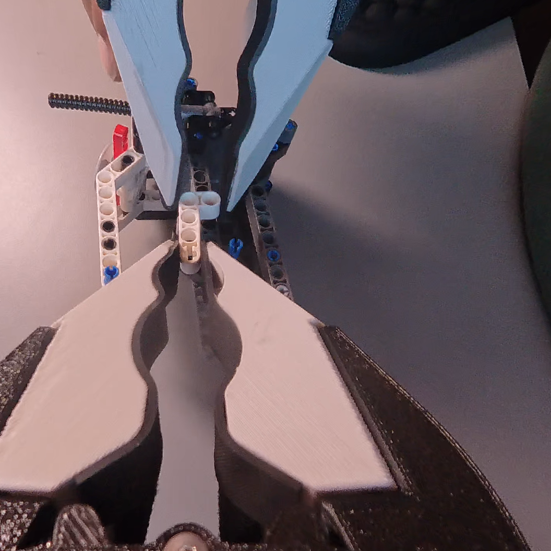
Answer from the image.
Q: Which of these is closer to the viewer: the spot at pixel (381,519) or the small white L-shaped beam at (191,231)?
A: The spot at pixel (381,519)
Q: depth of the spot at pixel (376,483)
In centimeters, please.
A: Approx. 6.8 centimetres
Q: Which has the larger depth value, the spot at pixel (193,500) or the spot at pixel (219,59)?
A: The spot at pixel (219,59)
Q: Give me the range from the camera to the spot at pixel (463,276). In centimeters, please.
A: Approx. 24.3 centimetres
